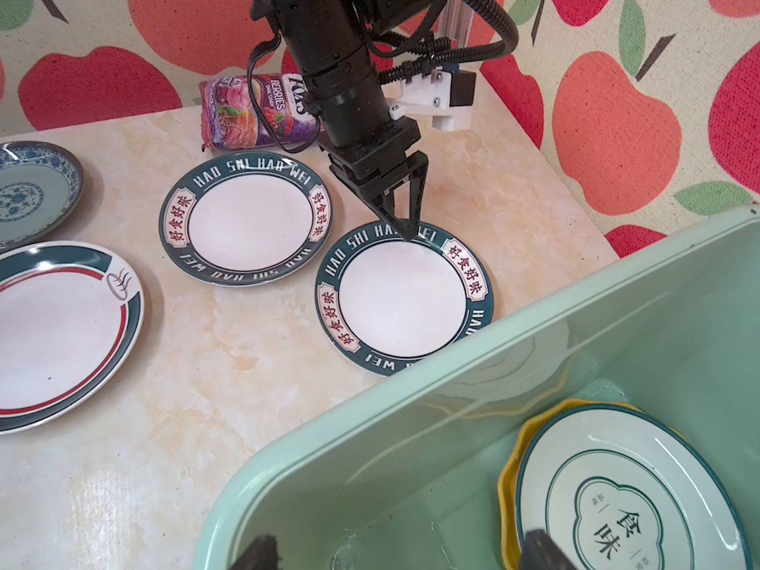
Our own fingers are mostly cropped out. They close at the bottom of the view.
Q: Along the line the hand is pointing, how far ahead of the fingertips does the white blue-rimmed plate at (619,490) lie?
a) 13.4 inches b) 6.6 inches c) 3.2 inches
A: b
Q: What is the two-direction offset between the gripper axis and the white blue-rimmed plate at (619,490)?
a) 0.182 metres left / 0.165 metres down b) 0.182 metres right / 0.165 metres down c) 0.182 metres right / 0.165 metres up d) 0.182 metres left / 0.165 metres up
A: b
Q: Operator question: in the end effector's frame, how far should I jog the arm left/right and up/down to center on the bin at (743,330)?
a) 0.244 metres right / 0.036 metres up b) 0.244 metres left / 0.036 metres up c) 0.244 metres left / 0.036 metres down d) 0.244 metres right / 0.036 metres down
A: d
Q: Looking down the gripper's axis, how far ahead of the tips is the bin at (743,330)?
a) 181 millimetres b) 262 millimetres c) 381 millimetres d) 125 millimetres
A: a
